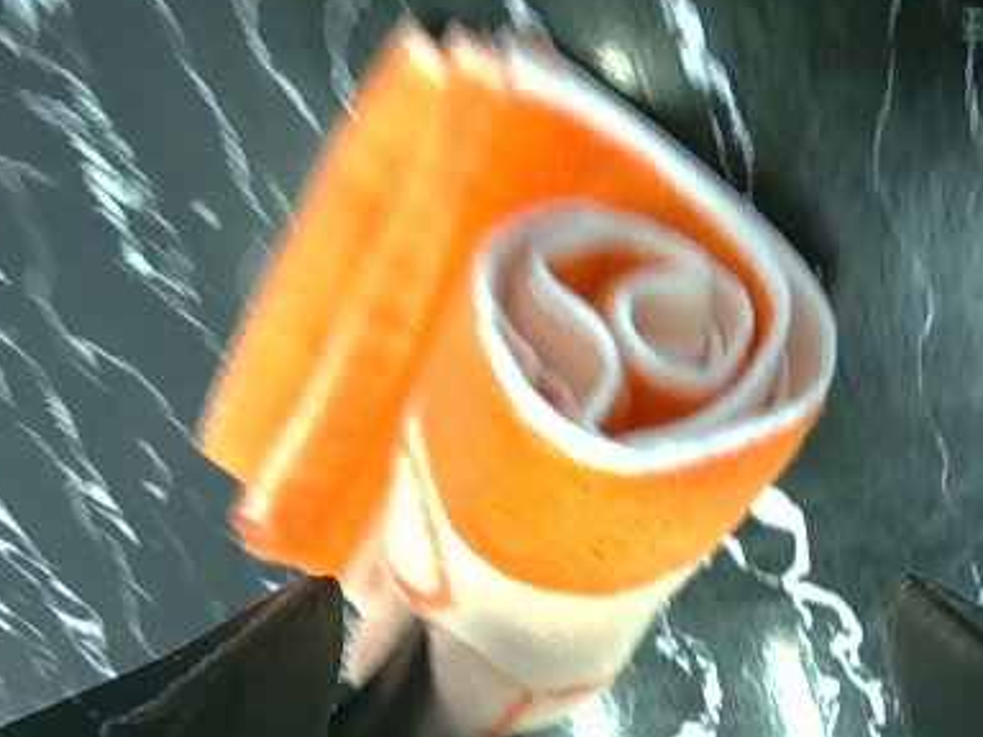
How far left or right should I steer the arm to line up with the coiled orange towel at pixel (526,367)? Looks like 18 mm left.
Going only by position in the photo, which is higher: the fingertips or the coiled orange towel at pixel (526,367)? In the photo, the coiled orange towel at pixel (526,367) appears higher than the fingertips.
